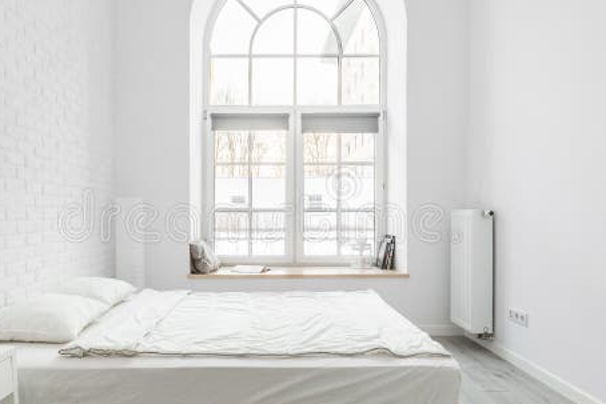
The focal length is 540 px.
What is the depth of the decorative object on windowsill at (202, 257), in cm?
433.2
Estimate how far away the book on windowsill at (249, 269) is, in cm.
446.9
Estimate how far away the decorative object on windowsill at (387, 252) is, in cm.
448.4
